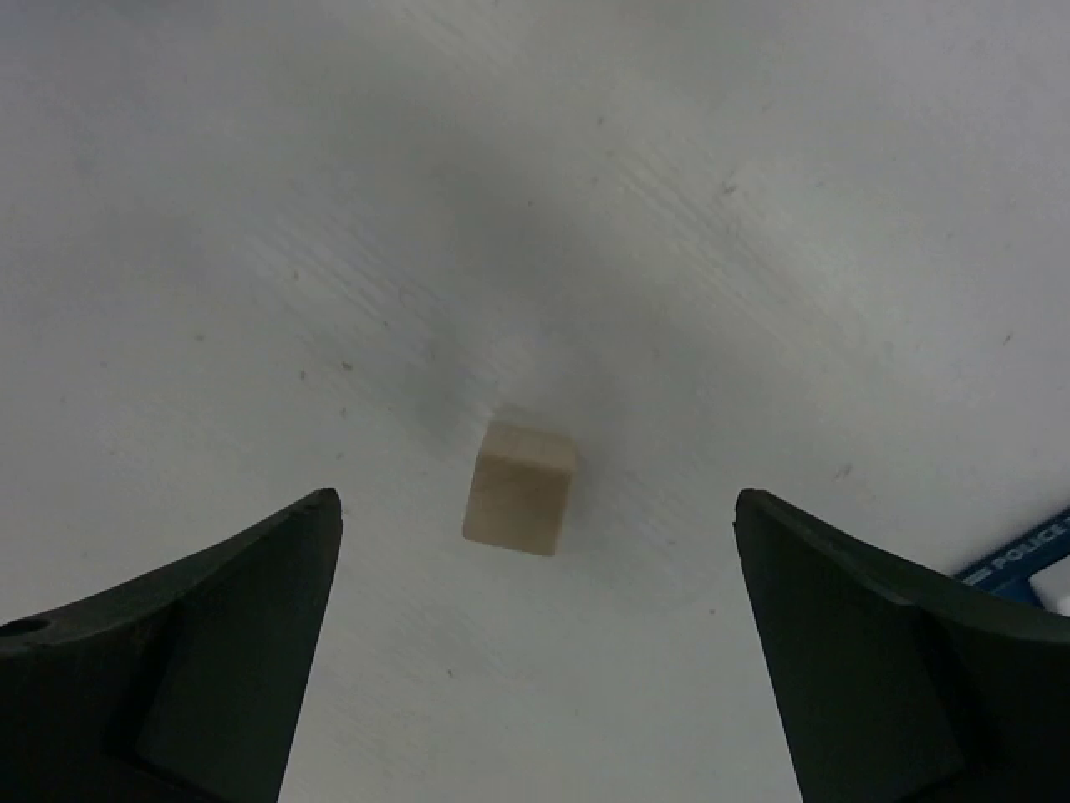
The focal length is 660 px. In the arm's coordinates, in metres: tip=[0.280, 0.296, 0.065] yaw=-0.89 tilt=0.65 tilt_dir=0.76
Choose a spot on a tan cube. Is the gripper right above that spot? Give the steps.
Tan cube: at (525, 467)
Spot straight below the gripper: (556, 417)
Error right in the image ≈ -0.008 m
Error up in the image ≈ -0.010 m
Image right, in the arm's axes = (cos(yaw), sin(yaw)) = (cos(-0.89), sin(-0.89)) = (0.629, -0.777)
Image up, in the arm's axes = (-sin(yaw), cos(yaw)) = (0.777, 0.629)
Move = error right × image right + error up × image up = -0.008 × (0.629, -0.777) + (-0.010) × (0.777, 0.629) = (-0.013, 0.000) m
Target = tip + move = (0.280, 0.296) + (-0.013, 0.000) = (0.267, 0.296) m
Length of the move = √((-0.013)² + 0.000²) = 0.013 m
Lined up (within 0.02 m)? 0.013 < 0.02, so yes
